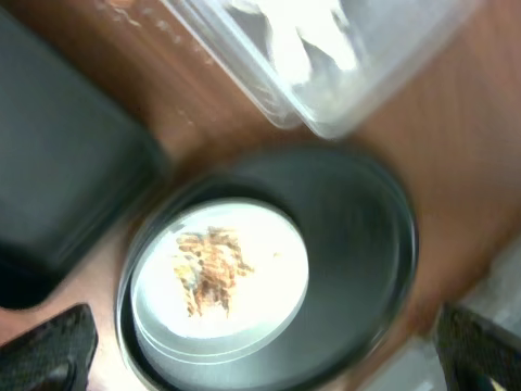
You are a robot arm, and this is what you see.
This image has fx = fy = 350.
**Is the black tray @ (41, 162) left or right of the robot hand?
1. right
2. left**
2

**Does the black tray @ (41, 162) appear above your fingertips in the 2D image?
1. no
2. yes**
2

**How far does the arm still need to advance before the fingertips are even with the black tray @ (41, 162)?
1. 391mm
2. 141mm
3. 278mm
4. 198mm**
4

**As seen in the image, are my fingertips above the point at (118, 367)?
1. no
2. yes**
2

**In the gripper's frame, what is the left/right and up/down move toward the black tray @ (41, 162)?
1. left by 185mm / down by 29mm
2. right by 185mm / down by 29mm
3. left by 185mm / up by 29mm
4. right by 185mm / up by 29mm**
1

